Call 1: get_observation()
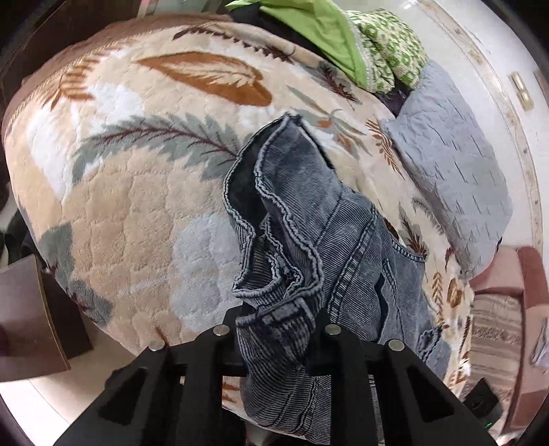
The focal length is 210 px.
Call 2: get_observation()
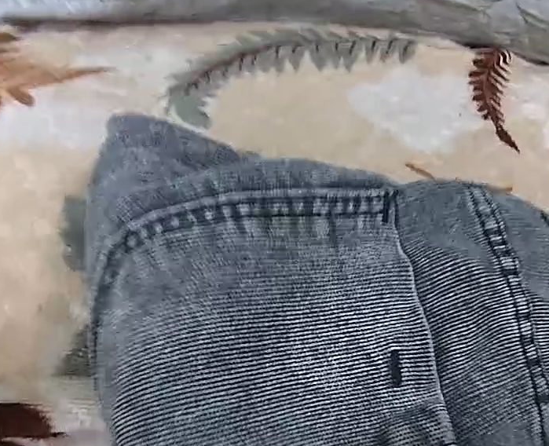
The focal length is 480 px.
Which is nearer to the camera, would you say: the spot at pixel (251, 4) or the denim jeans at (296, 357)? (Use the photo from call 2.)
The denim jeans at (296, 357)
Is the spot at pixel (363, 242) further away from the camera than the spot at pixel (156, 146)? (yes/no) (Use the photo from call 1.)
Yes
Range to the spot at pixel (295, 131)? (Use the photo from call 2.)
277 mm
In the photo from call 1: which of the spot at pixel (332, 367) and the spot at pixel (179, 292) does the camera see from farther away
The spot at pixel (179, 292)
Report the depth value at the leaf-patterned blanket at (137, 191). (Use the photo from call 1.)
118 mm
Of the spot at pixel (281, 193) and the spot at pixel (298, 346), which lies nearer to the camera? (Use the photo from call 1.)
The spot at pixel (298, 346)
